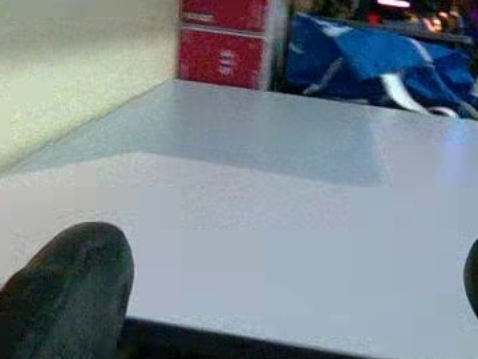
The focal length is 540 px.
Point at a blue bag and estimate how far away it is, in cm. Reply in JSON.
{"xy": [372, 68], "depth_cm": 97.4}
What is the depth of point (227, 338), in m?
0.256
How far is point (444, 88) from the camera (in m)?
1.020
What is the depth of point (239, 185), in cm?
45.9
